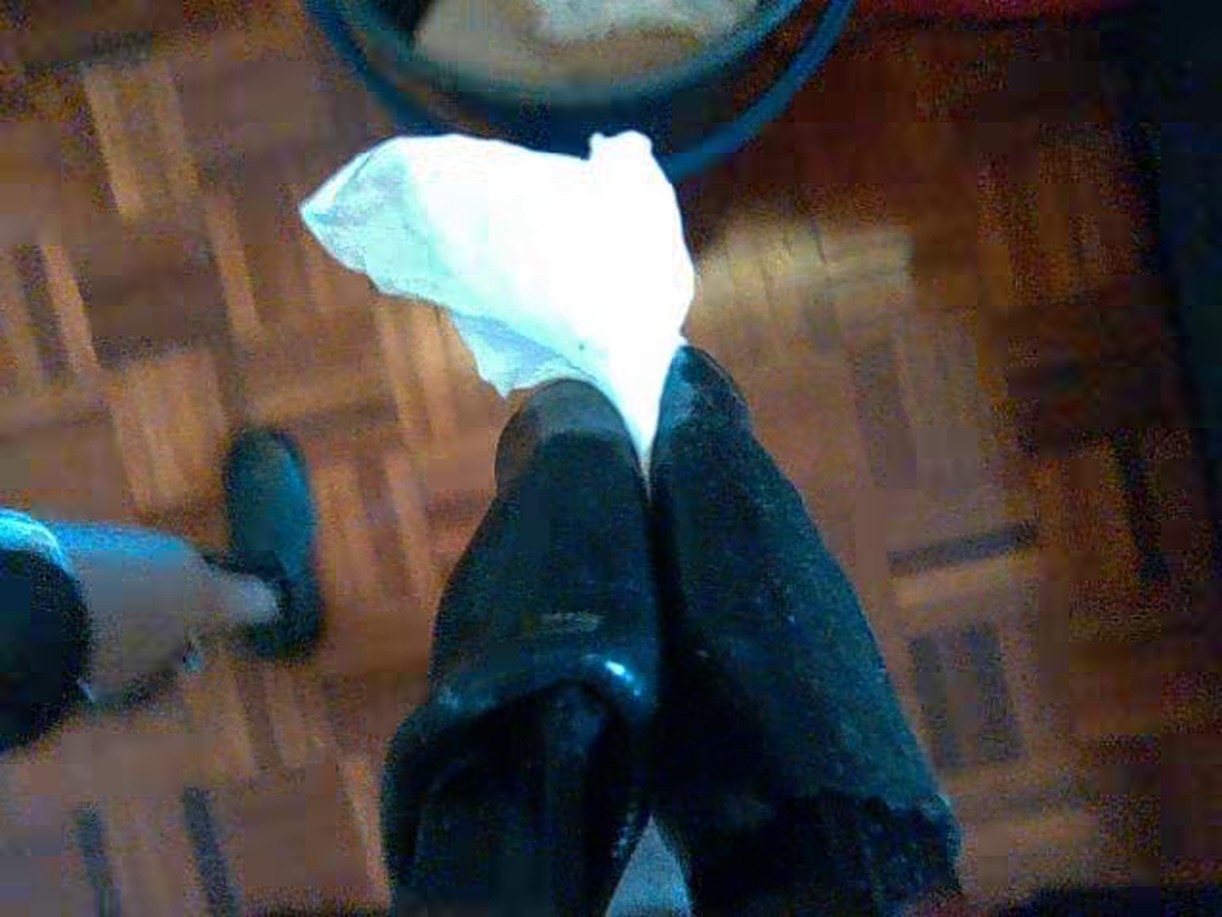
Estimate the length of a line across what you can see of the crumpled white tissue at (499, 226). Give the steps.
Physical size ≈ 3.9 cm
Endpoints: (361, 155), (683, 322)
Size in the image = √((683 − 361)² + (322 − 155)²) = 363 px
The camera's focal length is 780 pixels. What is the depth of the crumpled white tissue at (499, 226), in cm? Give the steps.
Distance from the camera = focal length × physical size / size in the image = 780 × 3.9 / 363 = 8.4 cm
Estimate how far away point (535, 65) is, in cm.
42.7
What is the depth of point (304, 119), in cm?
61.9
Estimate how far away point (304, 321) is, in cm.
63.2
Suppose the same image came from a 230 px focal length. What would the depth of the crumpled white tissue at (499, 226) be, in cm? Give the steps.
Distance from the camera = focal length × physical size / size in the image = 230 × 3.9 / 363 = 2.5 cm
